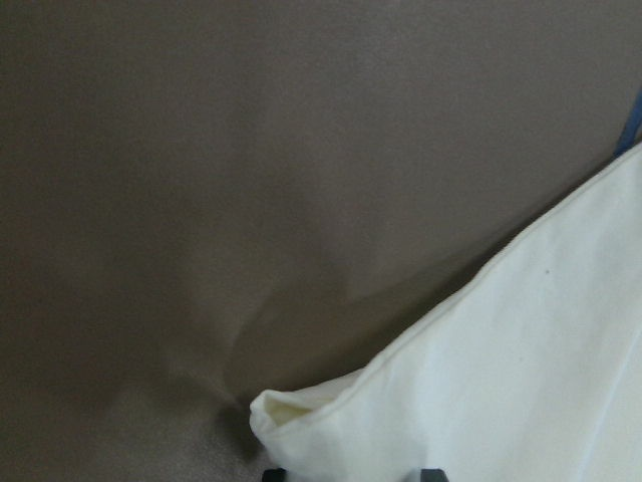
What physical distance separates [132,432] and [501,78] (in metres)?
0.179

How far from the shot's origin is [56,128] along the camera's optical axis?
126 mm

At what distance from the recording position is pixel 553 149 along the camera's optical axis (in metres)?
0.192

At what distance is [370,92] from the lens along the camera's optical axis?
0.158 m

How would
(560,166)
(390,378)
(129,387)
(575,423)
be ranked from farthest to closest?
(575,423)
(560,166)
(390,378)
(129,387)

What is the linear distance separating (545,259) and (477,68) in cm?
8.5

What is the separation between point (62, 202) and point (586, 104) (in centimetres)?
20.0

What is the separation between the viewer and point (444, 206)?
17.6 cm

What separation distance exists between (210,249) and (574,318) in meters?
0.162

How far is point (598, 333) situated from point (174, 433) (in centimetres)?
18.6

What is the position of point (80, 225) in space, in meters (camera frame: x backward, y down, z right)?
(-0.132, -0.005, -0.068)

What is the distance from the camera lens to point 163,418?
0.493 feet

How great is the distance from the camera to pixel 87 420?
142 millimetres

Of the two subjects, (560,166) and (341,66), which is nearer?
(341,66)

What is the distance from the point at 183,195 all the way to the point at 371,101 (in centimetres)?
7.0

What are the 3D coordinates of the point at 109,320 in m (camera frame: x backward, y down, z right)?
(-0.139, 0.023, -0.063)

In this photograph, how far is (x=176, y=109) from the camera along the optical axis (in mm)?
137

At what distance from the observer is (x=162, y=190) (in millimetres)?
139

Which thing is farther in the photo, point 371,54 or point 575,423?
point 575,423

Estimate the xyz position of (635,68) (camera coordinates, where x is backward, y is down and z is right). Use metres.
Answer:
(-0.202, -0.076, 0.137)

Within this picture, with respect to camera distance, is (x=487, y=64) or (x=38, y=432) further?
(x=487, y=64)

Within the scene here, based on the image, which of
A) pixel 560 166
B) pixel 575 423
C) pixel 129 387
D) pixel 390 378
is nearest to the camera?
pixel 129 387

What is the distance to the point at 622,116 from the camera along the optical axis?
0.670 feet
